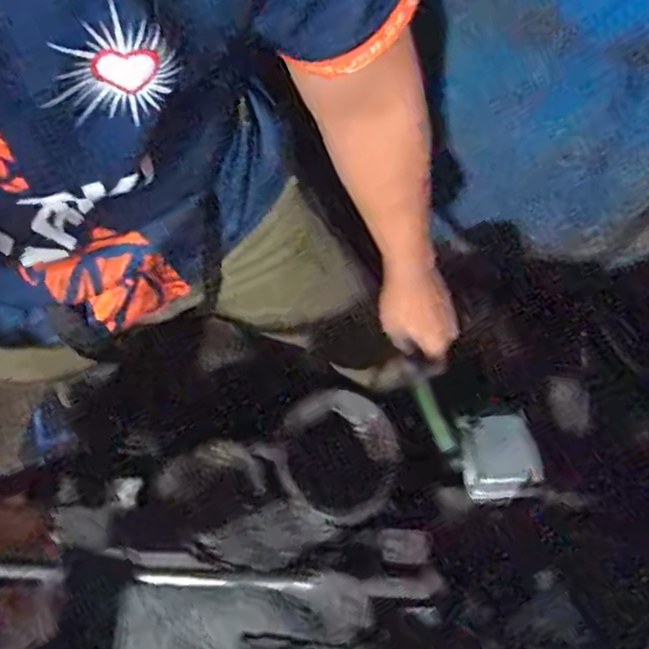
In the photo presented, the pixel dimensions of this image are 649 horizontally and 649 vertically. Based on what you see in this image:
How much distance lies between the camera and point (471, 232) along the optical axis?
0.572 m

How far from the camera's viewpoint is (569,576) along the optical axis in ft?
1.788

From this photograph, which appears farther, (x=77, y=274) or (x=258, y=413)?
(x=258, y=413)

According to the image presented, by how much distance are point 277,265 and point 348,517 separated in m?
0.277

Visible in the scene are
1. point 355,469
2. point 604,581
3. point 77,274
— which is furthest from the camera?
point 355,469

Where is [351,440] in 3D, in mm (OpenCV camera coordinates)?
(26, 116, 625)

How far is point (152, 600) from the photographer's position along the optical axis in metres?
0.568

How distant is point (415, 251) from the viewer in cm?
59.9

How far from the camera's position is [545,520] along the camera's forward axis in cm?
58.2

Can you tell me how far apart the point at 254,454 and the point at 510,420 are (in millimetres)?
251

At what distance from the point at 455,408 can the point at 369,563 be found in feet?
0.579

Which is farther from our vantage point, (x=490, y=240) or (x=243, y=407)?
(x=243, y=407)

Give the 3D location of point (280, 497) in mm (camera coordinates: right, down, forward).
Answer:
(-41, 162, 585)

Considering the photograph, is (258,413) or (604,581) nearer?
(604,581)

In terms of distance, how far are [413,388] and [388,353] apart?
0.148 feet

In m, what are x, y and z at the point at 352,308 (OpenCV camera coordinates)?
(0.030, -0.018, 0.675)

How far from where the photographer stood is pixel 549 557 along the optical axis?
0.559 m

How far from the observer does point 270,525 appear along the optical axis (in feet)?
1.925

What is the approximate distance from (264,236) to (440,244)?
202 mm

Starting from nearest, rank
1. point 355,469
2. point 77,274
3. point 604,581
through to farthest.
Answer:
point 77,274 → point 604,581 → point 355,469

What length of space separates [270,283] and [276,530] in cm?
26.3

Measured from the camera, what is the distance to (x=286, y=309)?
0.698 meters

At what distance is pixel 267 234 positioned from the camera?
688 mm
